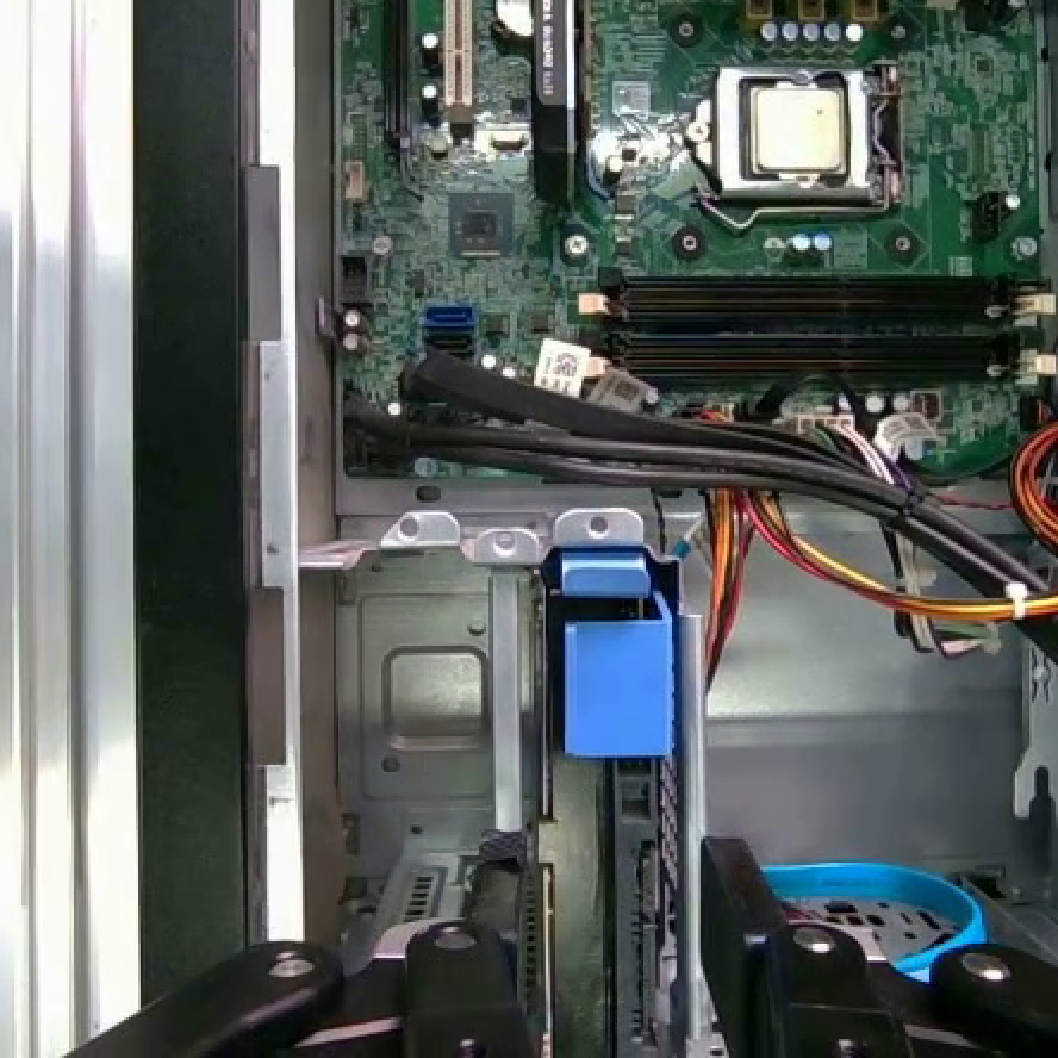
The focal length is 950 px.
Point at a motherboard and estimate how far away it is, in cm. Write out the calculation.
Pixel: (675, 163)
Opposite edges: (339, 193), (1037, 193)
Size in pixels = 1037 - 339 = 698 px
Actual size ~ 24.4 cm
Distance from the camera = focal length * actual size / size in pixels = 950 * 24.4 / 698 = 33.2 cm
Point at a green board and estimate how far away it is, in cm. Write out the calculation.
Pixel: (968, 79)
Opposite edges: (341, 159), (1035, 159)
Size in pixels = 1035 - 341 = 694 px
Actual size ~ 24.4 cm
Distance from the camera = focal length * actual size / size in pixels = 950 * 24.4 / 694 = 33.4 cm
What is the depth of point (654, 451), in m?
0.253
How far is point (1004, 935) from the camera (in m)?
0.302
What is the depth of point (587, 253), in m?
0.324
